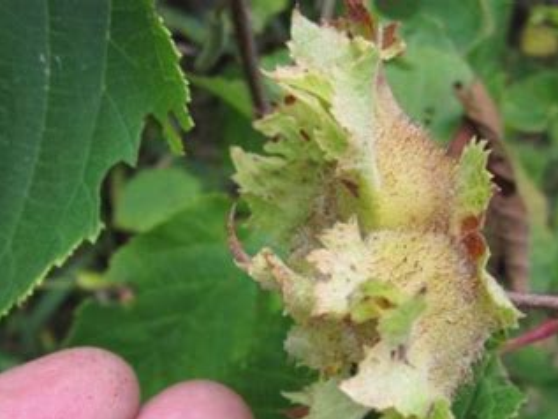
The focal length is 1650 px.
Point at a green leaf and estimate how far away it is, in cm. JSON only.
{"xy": [192, 314], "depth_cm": 26.2}
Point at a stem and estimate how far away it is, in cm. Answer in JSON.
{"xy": [546, 301], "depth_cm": 20.0}
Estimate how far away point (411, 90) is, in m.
0.254
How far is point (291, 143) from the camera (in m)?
0.195
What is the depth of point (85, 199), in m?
0.212
